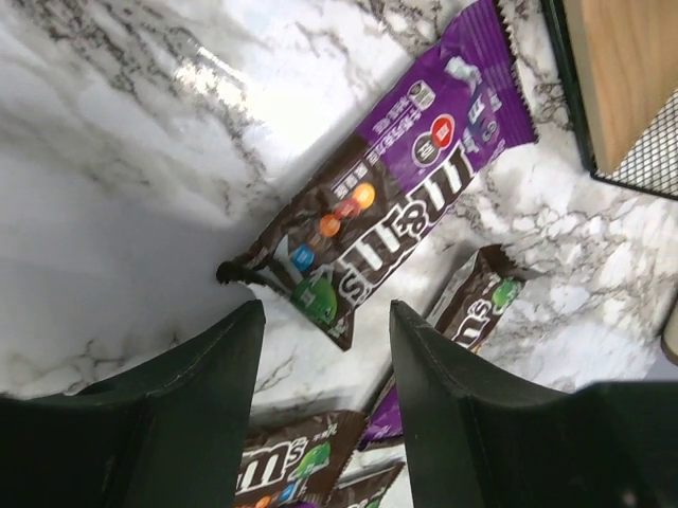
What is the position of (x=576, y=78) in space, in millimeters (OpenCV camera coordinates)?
(114, -87, 199)

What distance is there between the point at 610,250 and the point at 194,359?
349mm

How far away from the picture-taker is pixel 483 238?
0.220 m

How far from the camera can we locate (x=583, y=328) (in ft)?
1.221

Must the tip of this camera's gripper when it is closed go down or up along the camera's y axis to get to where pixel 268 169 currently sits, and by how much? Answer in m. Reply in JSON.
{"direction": "up", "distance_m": 0.047}

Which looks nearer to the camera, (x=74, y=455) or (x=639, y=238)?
(x=74, y=455)

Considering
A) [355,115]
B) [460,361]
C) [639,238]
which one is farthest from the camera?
[639,238]

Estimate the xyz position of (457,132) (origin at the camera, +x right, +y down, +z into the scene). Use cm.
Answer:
(4.2, -4.6, 15.1)

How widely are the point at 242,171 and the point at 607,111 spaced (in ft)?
0.622

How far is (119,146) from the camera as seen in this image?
0.347 ft

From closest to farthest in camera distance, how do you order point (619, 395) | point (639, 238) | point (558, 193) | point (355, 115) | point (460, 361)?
1. point (619, 395)
2. point (460, 361)
3. point (355, 115)
4. point (558, 193)
5. point (639, 238)

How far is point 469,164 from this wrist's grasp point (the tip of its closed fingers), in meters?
0.080

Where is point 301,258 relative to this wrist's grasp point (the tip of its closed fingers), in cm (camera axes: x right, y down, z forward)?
(-0.7, -1.9, -1.2)

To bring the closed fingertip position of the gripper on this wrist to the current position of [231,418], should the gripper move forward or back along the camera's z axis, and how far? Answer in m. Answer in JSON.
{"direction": "back", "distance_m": 0.041}

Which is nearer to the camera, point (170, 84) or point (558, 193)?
point (170, 84)

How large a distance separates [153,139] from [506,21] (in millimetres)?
144

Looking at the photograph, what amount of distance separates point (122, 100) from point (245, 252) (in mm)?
57

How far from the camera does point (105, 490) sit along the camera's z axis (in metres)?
0.057

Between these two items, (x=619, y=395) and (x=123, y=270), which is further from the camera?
(x=123, y=270)

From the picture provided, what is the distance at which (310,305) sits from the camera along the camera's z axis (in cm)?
14.4

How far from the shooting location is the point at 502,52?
153 millimetres

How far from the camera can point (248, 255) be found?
0.421ft

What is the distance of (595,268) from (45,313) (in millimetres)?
358

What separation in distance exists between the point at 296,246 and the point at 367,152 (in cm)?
3.9

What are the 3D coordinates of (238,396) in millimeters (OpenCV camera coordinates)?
(-29, 38, 116)

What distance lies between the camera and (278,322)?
0.161 meters

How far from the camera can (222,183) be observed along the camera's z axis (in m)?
0.126
